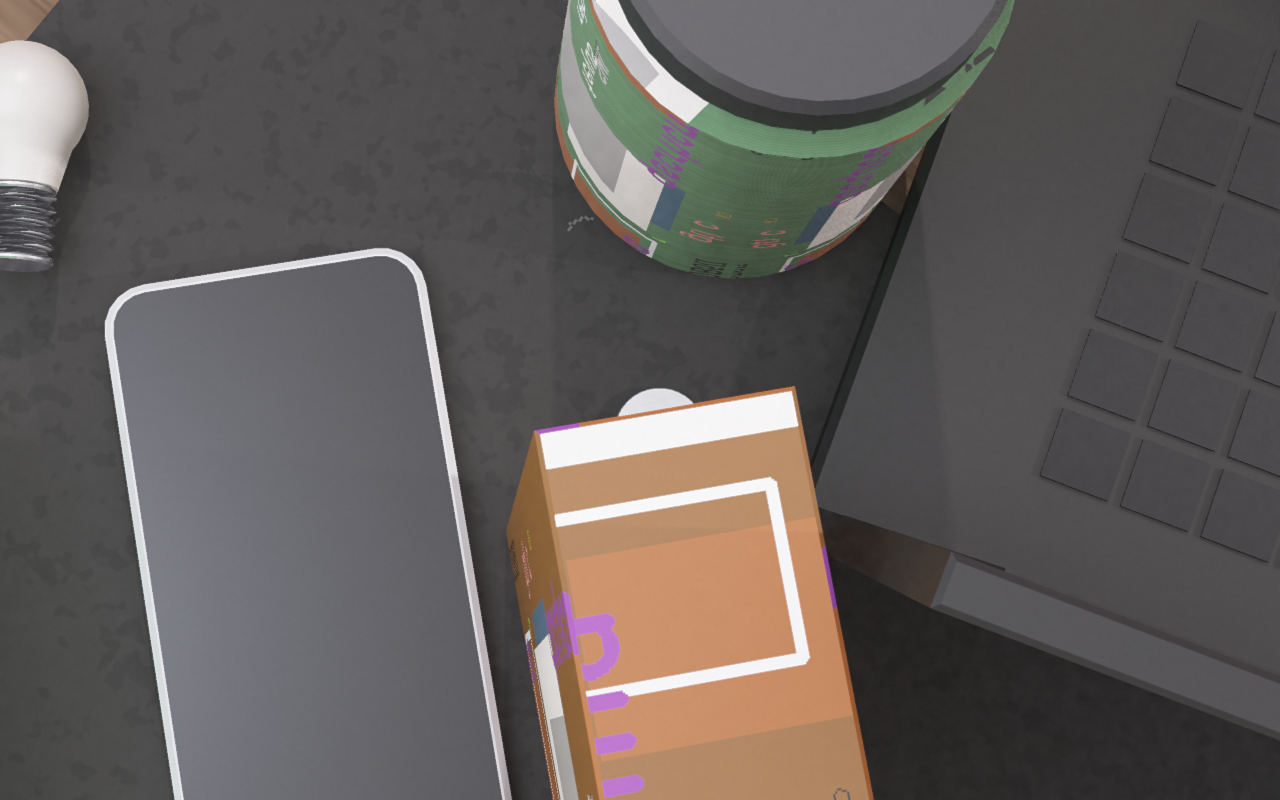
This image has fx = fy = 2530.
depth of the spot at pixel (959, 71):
45.0 centimeters
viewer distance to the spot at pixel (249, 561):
54.4 centimeters
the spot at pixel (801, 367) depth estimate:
56.8 centimeters
